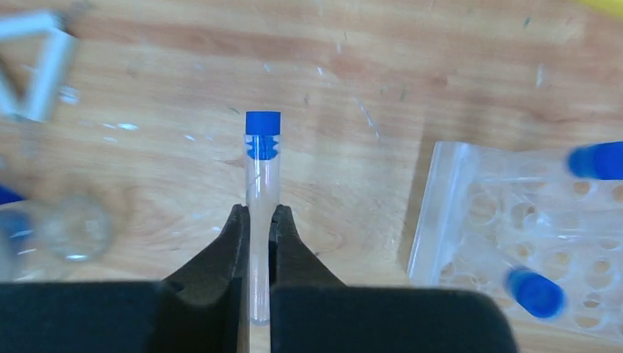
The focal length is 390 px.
How far apart, point to point, are the spot at pixel (69, 22) and the spot at pixel (210, 84)?
a: 13 centimeters b: 9 centimeters c: 20 centimeters d: 6 centimeters
Answer: b
What distance separates the spot at pixel (210, 84) from the camera?
a: 8 centimeters b: 22 centimeters c: 5 centimeters d: 13 centimeters
Answer: b
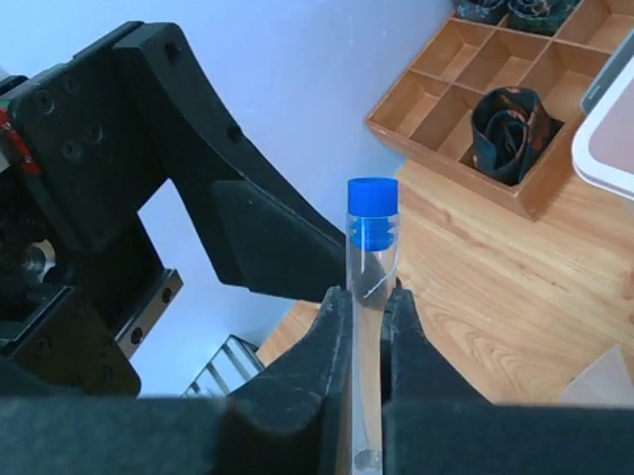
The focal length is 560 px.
How far apart, point to point, are the spot at pixel (70, 219) and the spot at pixel (257, 333)?
a: 153 centimeters b: 59 centimeters c: 246 centimeters d: 95 centimeters
Answer: b
What distance separates the spot at pixel (558, 45) from the camera?
a: 55 centimeters b: 30 centimeters
Answer: a
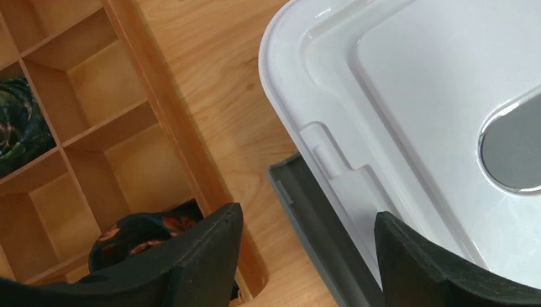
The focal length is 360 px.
How far apart, point to point, are the spot at pixel (147, 192) and the spot at pixel (326, 127)?
a: 23 centimeters b: 36 centimeters
Answer: a
What distance separates the spot at pixel (326, 127) from the camera?
a: 15 centimeters b: 62 centimeters c: 31 centimeters
Answer: a
